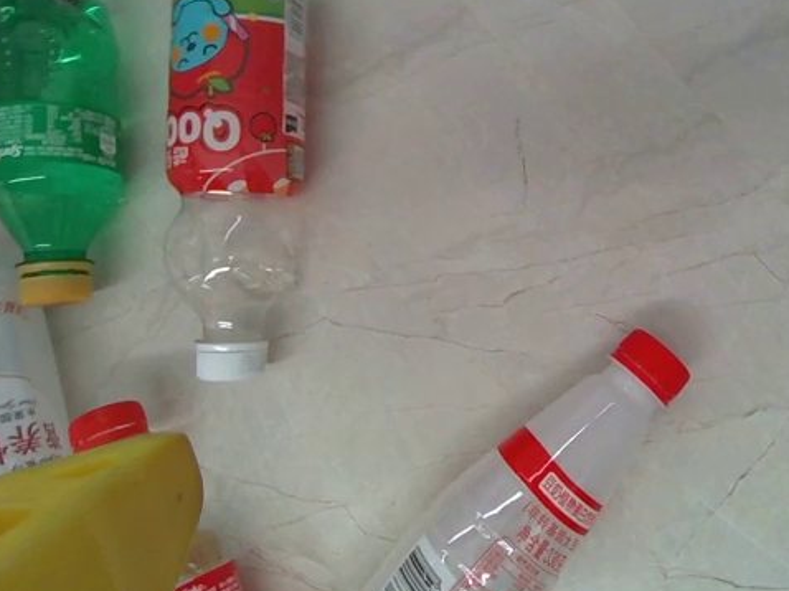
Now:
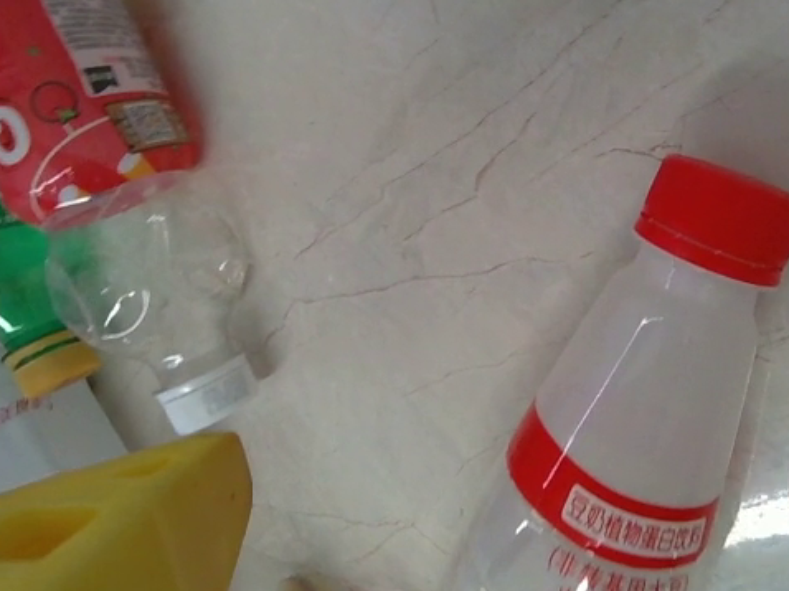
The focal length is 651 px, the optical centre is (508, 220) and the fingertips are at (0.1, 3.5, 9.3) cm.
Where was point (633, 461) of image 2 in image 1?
[582, 469]
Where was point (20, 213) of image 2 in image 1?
[180, 178]
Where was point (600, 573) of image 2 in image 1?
[548, 521]
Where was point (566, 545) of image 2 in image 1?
[536, 502]
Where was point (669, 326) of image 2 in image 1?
[621, 408]
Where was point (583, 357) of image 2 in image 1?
[567, 411]
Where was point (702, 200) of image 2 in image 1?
[653, 354]
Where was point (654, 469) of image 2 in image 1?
[589, 477]
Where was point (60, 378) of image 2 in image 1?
[56, 298]
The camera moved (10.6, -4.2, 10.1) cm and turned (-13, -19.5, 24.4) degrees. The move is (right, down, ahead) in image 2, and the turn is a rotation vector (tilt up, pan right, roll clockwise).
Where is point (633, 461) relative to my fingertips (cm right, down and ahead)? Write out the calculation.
Match in image 1: (582, 469)
Lens distortion: small
Corrected for the turn = (582, 469) rotated by (13, 19.5, -24.4) degrees = (885, 229)
Disparity in x = 885 - 633 = 252 px
Pixels from centre = 885 - 508 = 377 px
Depth = (focal length · move right - pixels from centre · move ahead) / disparity = (651 · 10.6 - 377 · 10.1) / 252 = (6900.6 - 3807.7) / 252 = 3092.9 / 252 = 12.3 cm
Right of the camera = (x - centre x) · depth / focal length = (633 - 508) · 12.3 / 651 = 2.4 cm
Down from the camera = (y - centre y) · depth / focal length = (461 - 220) · 12.3 / 651 = 4.6 cm
Offset = (right, down, depth) - fingertips = (2.4, 4.6, 12.3) - (0.1, 3.5, 9.3) = (2.3, 1.1, 3.0) cm
Is that point where the fingertips would close? no
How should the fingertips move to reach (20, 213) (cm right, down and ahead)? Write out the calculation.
Match in image 1: (180, 178)
Lens distortion: small
Corrected for the turn = (180, 178) rotated by (13, 19.5, -24.4) degrees = (398, 126)
Disparity in x = 398 - 20 = 378 px
Pixels from centre = 398 - 508 = -110 px
Depth = (focal length · move right - pixels from centre · move ahead) / disparity = (651 · 10.6 - (-110) · 10.1) / 378 = (6900.6 - (-1111)) / 378 = 8011.6 / 378 = 21.2 cm
Right of the camera ≈ -16.1 cm
Down from the camera ≈ -0.2 cm
Offset = (right, down, depth) - fingertips = (-16.1, -0.2, 21.2) - (0.1, 3.5, 9.3) = (-16.2, -3.7, 11.9) cm
Is that point where the fingertips would close? no
